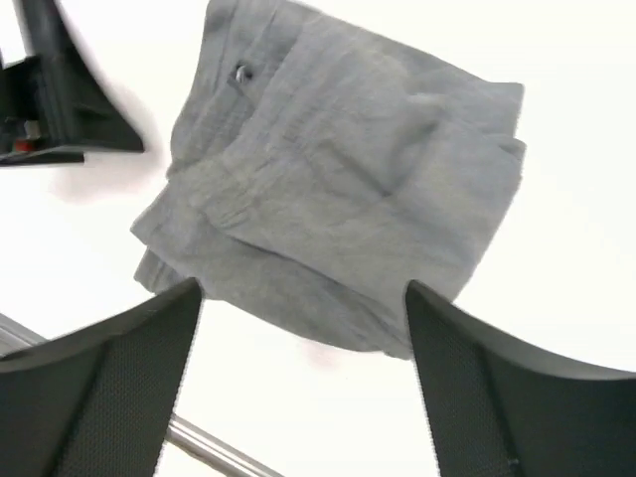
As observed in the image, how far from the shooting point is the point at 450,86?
0.963 feet

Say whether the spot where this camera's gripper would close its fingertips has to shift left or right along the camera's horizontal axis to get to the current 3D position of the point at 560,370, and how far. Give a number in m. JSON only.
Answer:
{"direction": "right", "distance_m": 0.049}

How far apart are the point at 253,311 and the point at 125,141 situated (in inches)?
6.77

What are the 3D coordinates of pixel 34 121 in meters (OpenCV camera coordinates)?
(-0.174, -0.074, 0.235)

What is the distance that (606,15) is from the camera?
279mm

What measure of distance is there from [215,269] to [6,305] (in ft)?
0.797

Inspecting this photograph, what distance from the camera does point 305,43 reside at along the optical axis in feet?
1.009

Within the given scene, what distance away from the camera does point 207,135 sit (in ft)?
1.112

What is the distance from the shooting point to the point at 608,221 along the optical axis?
300 millimetres

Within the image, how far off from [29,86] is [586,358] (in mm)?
443

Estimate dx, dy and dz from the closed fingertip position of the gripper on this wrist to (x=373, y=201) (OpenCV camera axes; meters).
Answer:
(0.048, -0.049, 0.151)

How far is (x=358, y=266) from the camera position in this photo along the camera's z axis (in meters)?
0.303

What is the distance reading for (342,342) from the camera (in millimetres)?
327

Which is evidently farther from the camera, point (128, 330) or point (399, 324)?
point (399, 324)

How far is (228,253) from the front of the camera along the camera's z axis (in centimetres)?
33.9

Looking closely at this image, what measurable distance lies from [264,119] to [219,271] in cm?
13.6

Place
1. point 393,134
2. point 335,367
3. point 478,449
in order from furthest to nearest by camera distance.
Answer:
point 335,367, point 393,134, point 478,449

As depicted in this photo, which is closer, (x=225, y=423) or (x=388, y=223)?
(x=388, y=223)

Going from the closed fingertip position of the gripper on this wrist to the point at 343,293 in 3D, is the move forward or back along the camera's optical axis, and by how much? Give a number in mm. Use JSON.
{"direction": "forward", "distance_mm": 164}

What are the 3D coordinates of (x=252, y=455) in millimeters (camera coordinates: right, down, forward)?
(-65, 207, 377)

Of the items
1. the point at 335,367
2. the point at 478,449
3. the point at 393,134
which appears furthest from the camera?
the point at 335,367

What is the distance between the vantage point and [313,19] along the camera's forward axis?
1.007ft

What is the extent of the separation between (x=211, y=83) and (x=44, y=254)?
9.46 inches

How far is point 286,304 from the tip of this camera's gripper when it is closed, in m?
0.189

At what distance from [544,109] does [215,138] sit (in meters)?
0.266

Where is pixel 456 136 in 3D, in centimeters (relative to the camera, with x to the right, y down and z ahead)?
(10.3, -8.0, 29.3)
